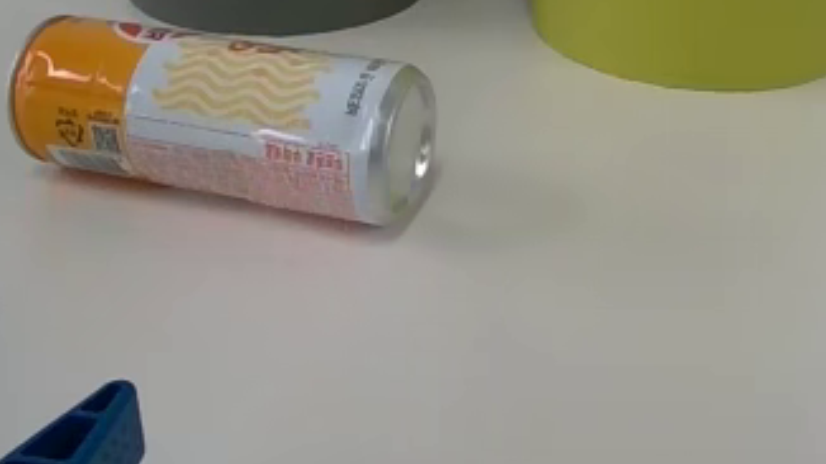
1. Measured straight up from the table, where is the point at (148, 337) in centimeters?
0.0
